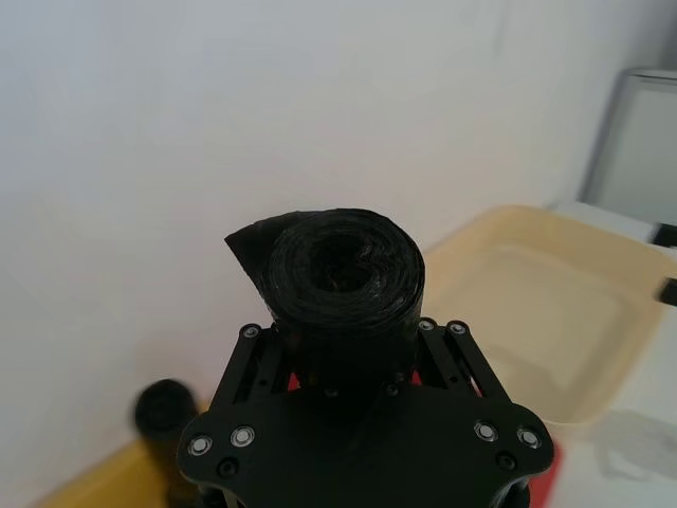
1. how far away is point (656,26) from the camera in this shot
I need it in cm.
~81.9 centimeters
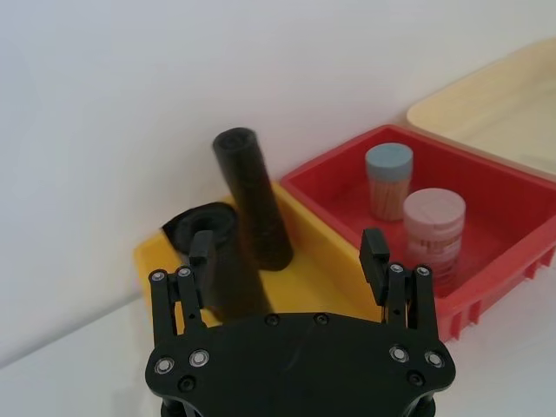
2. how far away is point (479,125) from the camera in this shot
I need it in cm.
~53.9 centimeters
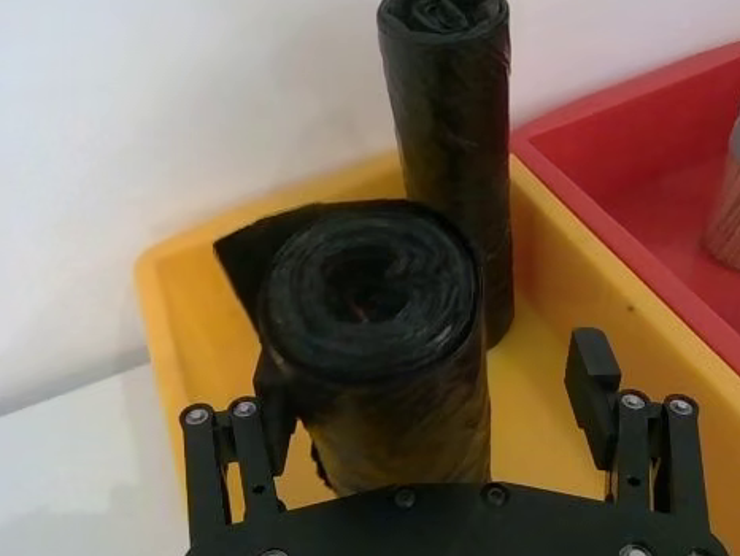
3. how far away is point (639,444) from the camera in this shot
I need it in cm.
~13.7 centimeters
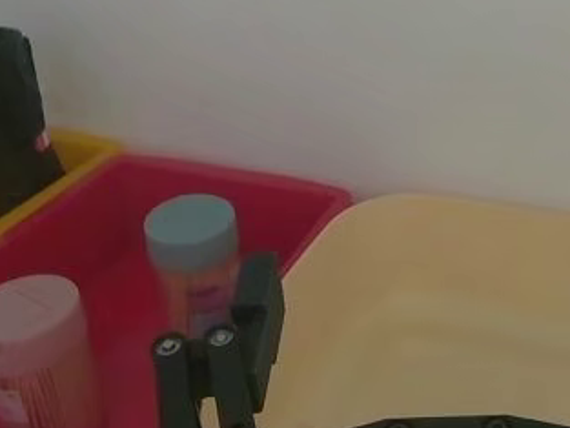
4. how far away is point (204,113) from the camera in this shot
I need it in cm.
~50.2 centimeters
